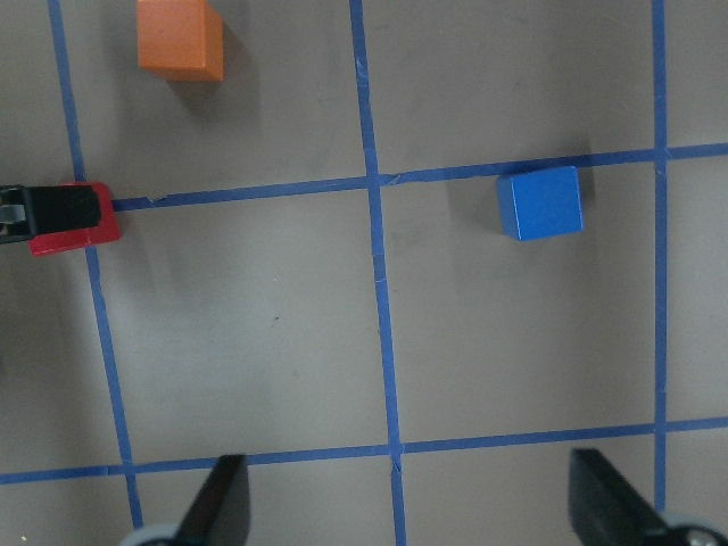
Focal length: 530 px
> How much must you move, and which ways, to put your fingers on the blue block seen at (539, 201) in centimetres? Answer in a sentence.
Relative to the jaws and in their own frame, the blue block seen at (539, 201) is 11.6 centimeters to the right, 8.9 centimeters up and 23.9 centimeters forward.
